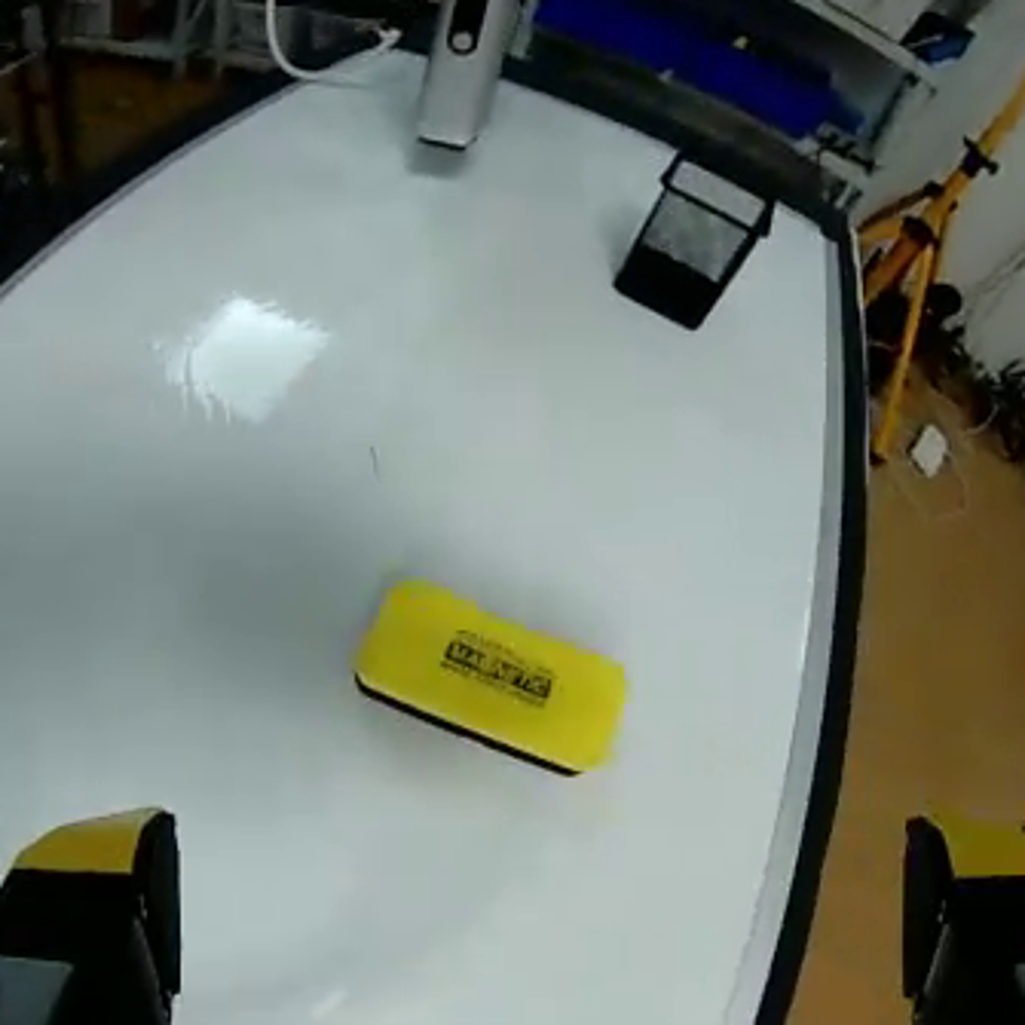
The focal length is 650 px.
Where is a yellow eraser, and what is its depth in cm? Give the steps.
Position in the image: (448, 662)
Endpoints: (370, 626), (614, 731)
Size in pixels = √((614 − 370)² + (731 − 626)²) = 266 px
True size ≈ 11.1 cm
Distance from the camera = focal length × true size / size in pixels = 650 × 11.1 / 266 = 27.1 cm
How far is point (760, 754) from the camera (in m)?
0.302
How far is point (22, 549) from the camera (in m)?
0.241
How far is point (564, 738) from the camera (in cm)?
25.5
